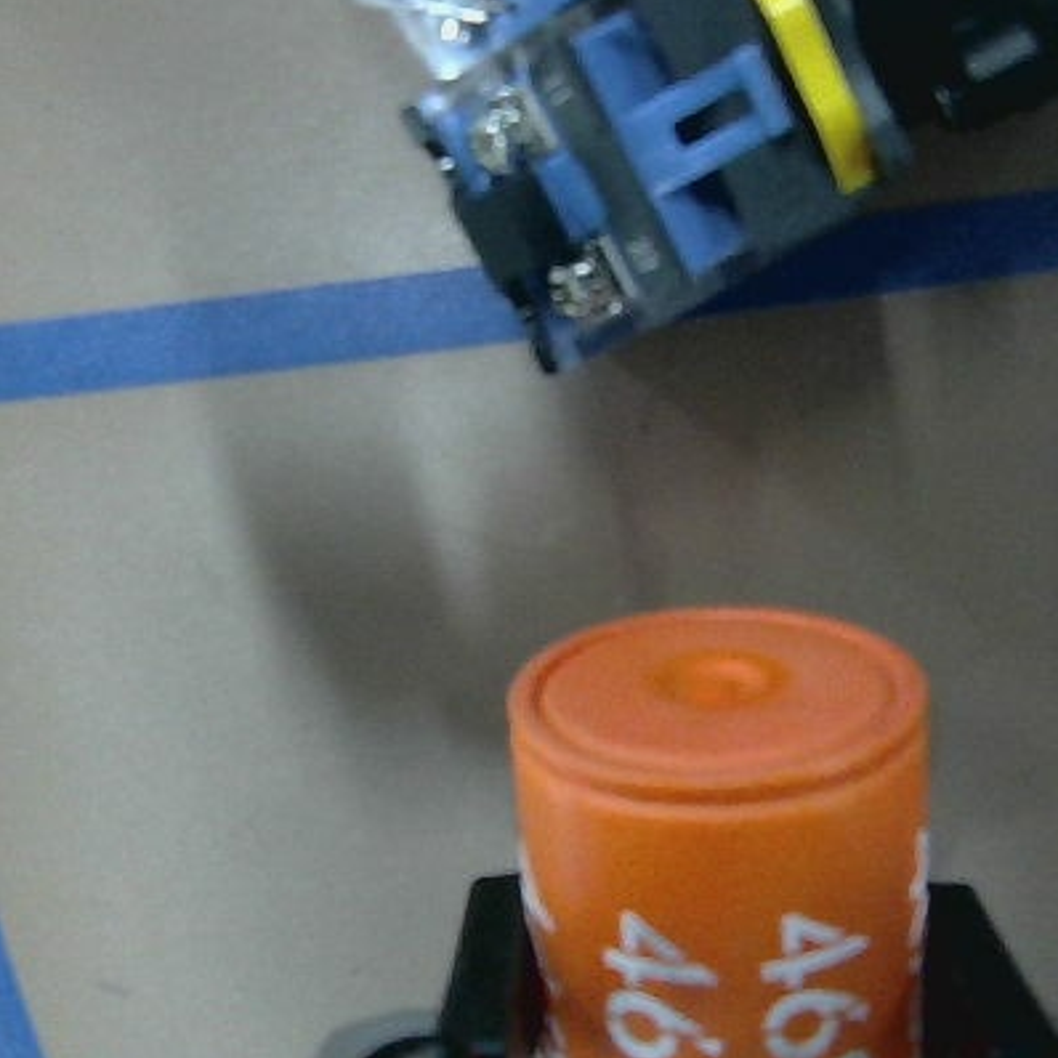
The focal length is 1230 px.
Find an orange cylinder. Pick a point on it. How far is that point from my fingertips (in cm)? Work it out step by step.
Where the fingertips would meet: pixel (734, 935), depth ~ 16.0 cm
Orange cylinder: pixel (724, 761), depth ~ 12.2 cm
Ahead = object depth - fingertip depth = 12.2 - 16.0 = -3.8 cm
Right of the fingertips ~ -0.4 cm
Down from the fingertips ~ -3.1 cm
Distance = sqrt(ahead**2 + right**2 + down**2) = sqrt((-3.8)**2 + (-0.4)**2 + (-3.1)**2) = 4.9 cm
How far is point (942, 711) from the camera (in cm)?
16.9
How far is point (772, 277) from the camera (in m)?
0.15
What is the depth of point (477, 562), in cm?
16.3
